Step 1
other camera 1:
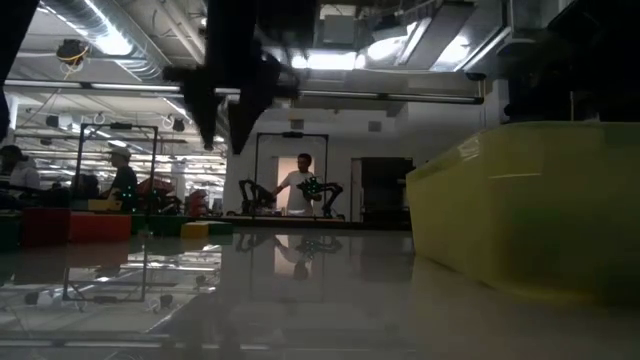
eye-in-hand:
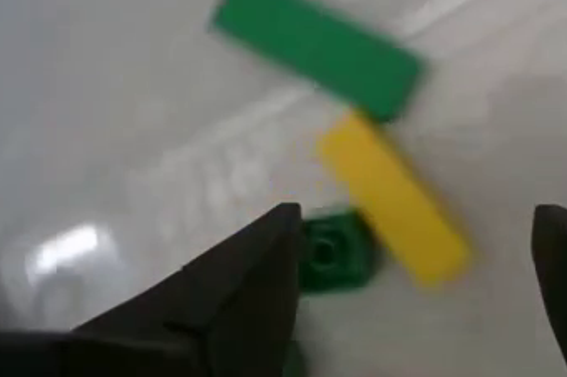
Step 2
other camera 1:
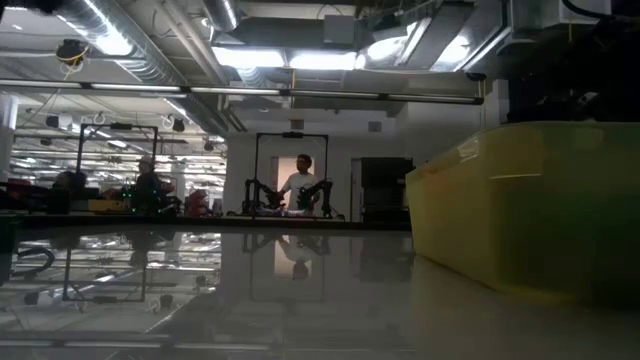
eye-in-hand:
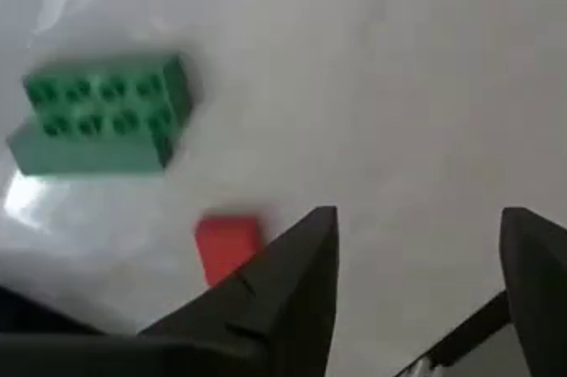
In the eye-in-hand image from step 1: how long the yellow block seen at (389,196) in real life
7.8 centimetres, roughly.
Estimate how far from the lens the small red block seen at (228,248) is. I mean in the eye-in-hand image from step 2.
Close to 29.2 centimetres.
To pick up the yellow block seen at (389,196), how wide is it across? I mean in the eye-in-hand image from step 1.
I'd put it at 2.7 centimetres.
